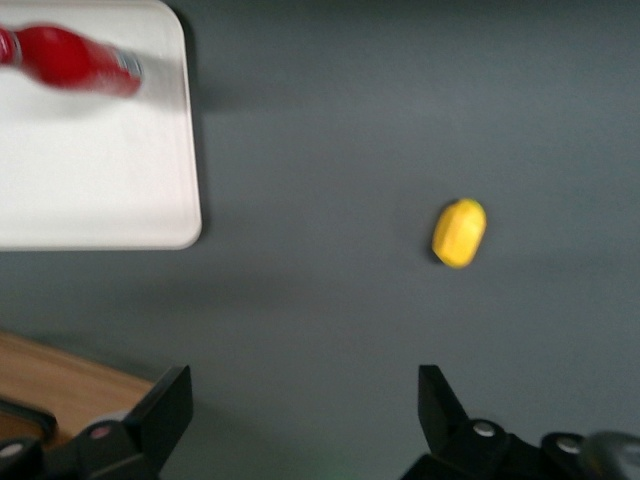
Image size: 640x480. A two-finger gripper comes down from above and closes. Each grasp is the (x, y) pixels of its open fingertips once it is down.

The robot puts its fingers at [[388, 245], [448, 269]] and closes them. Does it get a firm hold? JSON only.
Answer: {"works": false, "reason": "slips"}

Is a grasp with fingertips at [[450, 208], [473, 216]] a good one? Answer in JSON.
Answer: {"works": false, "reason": "too_narrow"}

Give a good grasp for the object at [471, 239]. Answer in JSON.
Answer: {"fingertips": [[425, 215], [480, 250]]}

